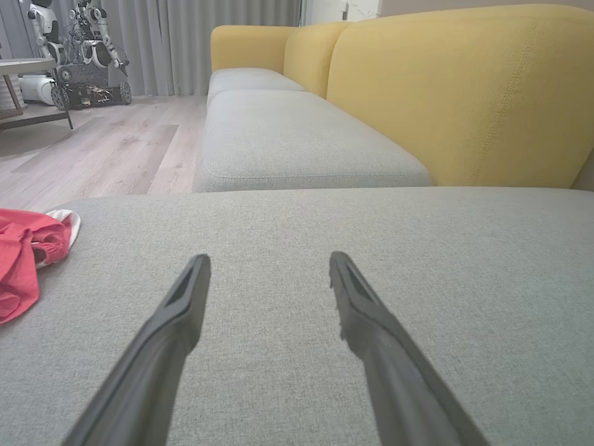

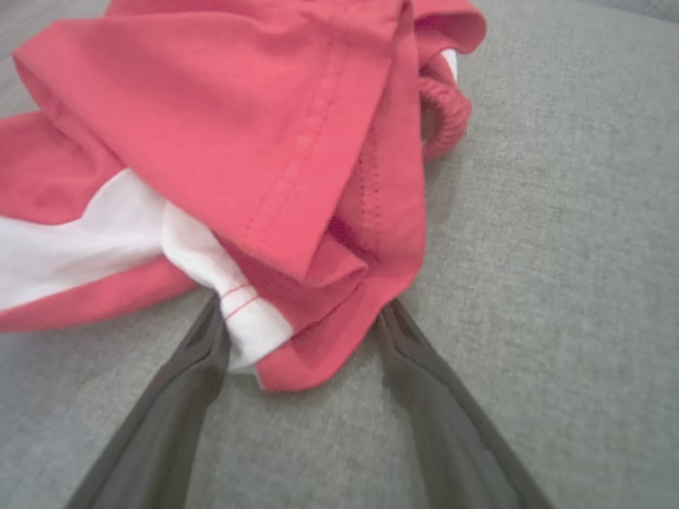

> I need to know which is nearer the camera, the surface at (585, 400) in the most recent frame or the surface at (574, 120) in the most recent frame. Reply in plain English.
Looks like the surface at (585, 400) in the most recent frame.
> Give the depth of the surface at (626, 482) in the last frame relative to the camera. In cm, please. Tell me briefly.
It's 7.2 cm away.
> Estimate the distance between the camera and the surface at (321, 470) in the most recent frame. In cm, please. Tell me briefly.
It's roughly 7.3 cm from the lens.
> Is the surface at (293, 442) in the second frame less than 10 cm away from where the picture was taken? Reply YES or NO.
YES.
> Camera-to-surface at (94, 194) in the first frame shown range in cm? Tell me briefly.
Approximately 122.1 cm.
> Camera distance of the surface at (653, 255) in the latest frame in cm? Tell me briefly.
Depth: 9.8 cm.
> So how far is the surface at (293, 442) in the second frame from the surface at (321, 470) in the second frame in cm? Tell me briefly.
I'd say 0.8 cm.
